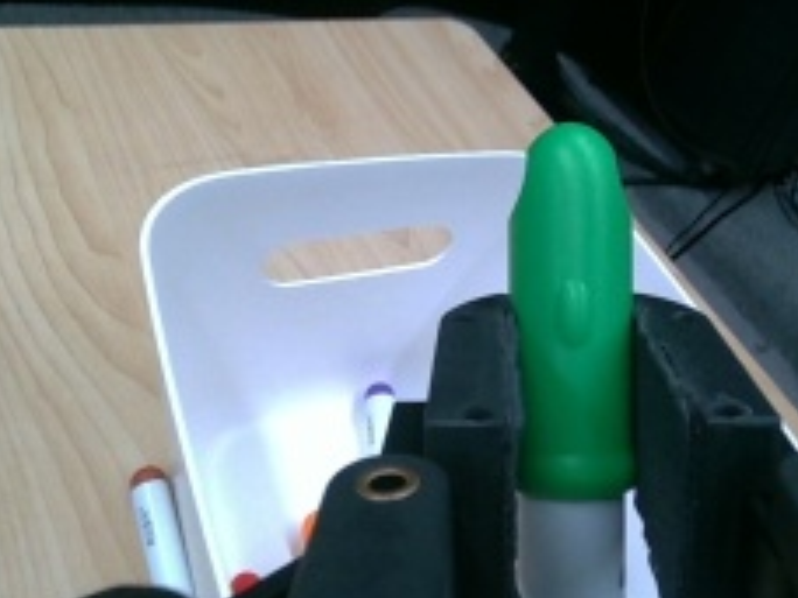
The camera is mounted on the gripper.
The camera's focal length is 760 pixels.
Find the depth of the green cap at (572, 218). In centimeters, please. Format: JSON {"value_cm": 10.2}
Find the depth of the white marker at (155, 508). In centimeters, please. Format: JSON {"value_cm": 31.0}
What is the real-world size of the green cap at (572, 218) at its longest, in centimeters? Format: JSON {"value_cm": 5.2}
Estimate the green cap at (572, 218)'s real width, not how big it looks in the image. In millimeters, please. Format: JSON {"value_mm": 15}
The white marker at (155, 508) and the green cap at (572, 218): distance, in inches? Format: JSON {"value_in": 10.8}
